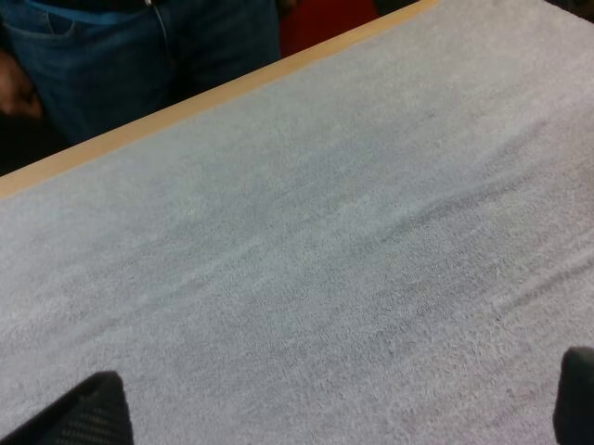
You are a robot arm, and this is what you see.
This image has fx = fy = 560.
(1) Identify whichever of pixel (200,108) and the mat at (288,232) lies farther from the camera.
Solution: pixel (200,108)
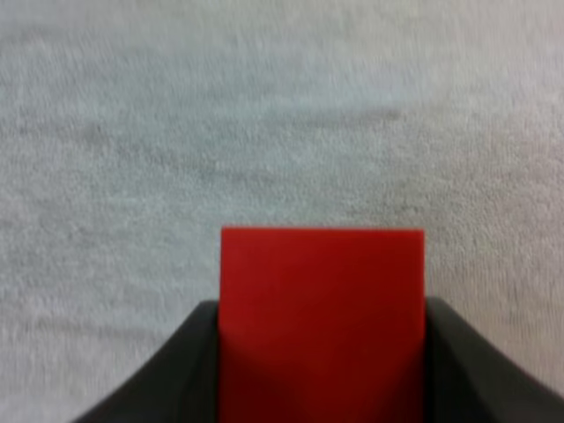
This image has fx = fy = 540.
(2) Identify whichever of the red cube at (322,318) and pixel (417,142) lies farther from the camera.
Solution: pixel (417,142)
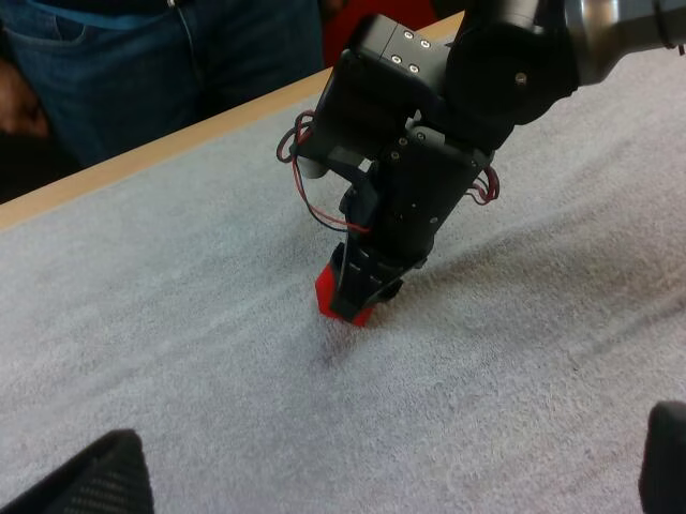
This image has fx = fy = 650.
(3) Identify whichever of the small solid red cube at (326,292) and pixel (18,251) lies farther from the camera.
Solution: pixel (18,251)
